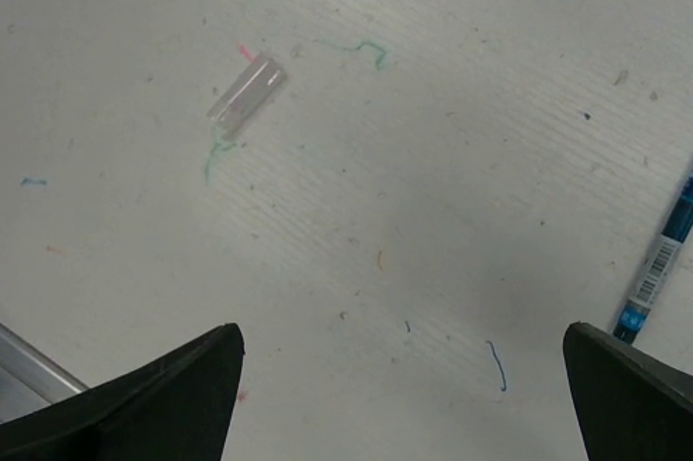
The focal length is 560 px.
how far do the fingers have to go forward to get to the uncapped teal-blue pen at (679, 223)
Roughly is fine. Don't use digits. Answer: sixty-seven millimetres
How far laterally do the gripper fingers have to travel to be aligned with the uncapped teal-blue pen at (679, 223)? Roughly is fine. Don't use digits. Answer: one hundred ten millimetres right
